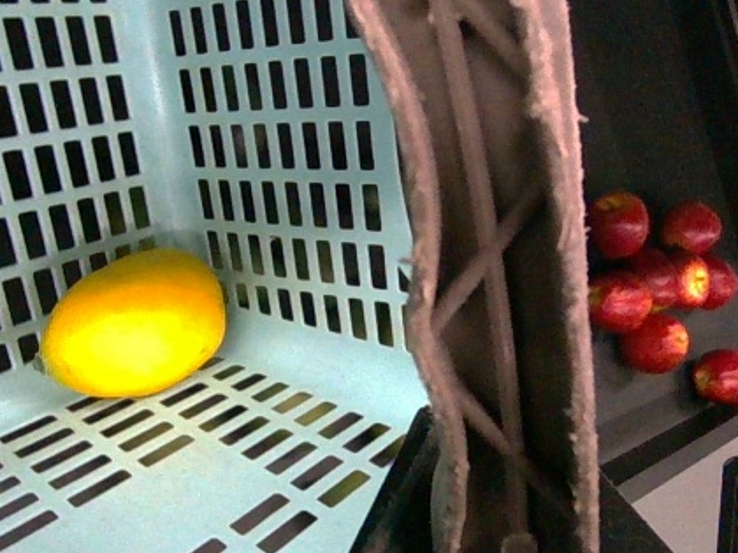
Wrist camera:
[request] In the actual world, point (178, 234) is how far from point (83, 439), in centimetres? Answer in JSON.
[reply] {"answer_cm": 10.8}
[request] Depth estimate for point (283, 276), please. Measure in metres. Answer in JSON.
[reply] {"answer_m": 0.325}
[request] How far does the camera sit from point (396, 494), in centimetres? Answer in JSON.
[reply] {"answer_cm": 8.1}
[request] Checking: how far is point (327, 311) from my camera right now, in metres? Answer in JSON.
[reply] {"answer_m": 0.315}
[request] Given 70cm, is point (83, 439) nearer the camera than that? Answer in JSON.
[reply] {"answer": true}
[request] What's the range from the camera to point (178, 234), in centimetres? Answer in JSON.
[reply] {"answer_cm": 35.2}
